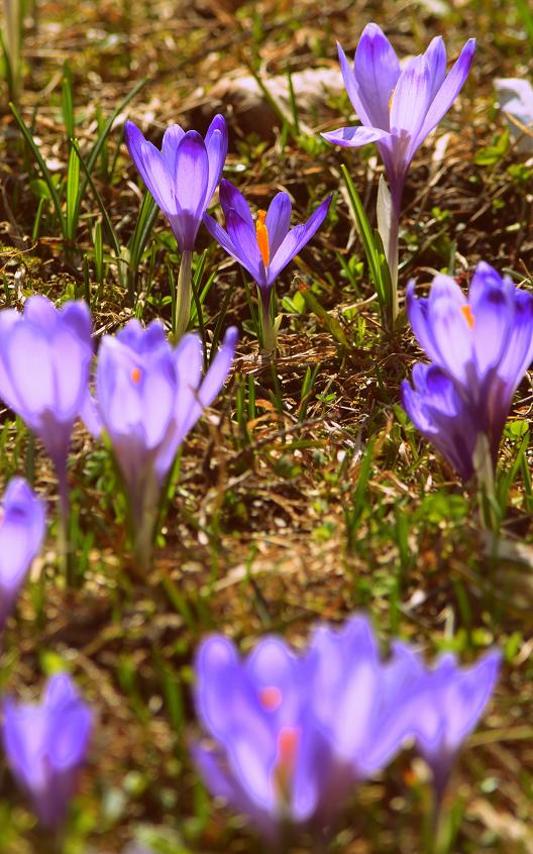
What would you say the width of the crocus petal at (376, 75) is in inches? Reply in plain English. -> Approximately 0.7 inches.
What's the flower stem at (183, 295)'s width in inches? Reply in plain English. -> About 0.2 inches across.
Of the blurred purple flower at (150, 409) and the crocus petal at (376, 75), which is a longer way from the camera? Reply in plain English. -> The crocus petal is farther.
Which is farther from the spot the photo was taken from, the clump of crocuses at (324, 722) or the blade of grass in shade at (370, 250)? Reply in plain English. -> That's the blade of grass in shade.
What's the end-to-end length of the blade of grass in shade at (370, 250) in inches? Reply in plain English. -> Best guess, 2.6 inches.
